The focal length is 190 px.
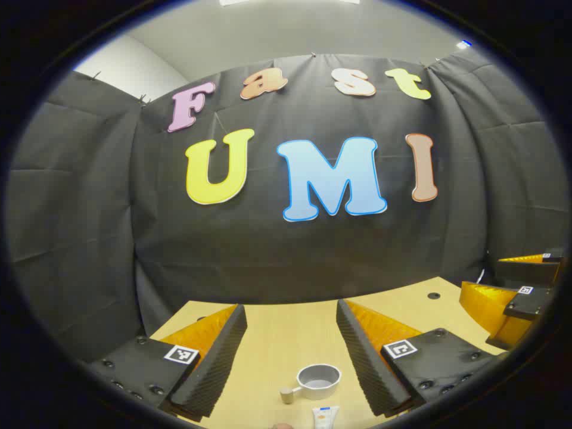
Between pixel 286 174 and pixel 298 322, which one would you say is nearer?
pixel 298 322

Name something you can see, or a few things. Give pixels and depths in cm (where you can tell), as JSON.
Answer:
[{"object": "counter", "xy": [287, 333], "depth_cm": 53.0}, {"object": "small grey cup", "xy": [318, 380]}]

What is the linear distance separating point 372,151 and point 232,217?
2.244ft

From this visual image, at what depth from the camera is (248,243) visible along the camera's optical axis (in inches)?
29.65

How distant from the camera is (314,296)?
29.65 inches

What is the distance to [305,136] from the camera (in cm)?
76.4

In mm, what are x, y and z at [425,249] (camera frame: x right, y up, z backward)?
(674, -188, -730)

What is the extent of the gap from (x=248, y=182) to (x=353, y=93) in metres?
0.73

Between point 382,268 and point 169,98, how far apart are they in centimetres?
159.7

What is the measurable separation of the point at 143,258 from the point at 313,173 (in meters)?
0.98

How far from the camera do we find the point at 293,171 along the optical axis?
2.453 feet

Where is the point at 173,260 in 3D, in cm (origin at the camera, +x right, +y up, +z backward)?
(-54.1, -24.8, -77.2)

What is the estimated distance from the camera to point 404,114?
2.371 ft

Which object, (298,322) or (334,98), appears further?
(334,98)

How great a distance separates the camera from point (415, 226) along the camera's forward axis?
28.73 inches

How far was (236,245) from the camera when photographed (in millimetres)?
756

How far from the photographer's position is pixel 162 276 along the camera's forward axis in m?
0.78
